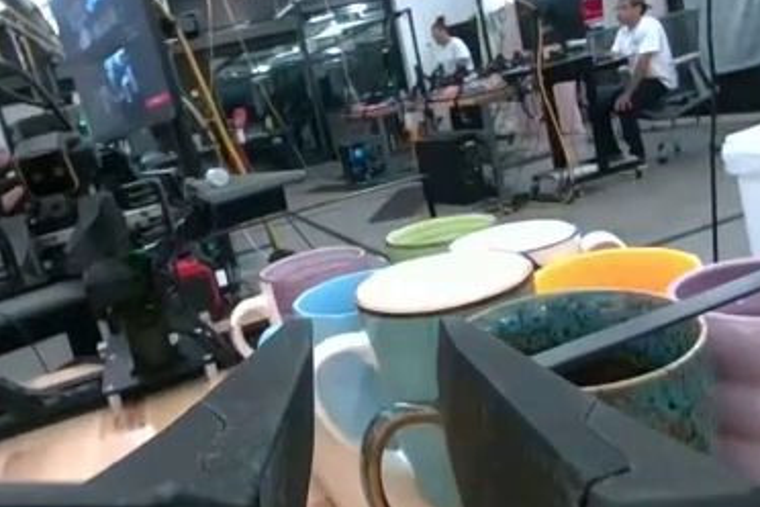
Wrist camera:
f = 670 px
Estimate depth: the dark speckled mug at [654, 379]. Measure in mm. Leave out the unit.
221
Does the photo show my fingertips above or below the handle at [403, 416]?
above
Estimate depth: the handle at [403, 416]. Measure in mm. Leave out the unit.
253
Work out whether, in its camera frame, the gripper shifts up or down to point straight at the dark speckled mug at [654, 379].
down
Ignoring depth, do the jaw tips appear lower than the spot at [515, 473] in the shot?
no
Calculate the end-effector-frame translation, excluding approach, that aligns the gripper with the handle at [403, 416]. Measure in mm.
right 21, down 100
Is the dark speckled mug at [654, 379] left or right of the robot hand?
right
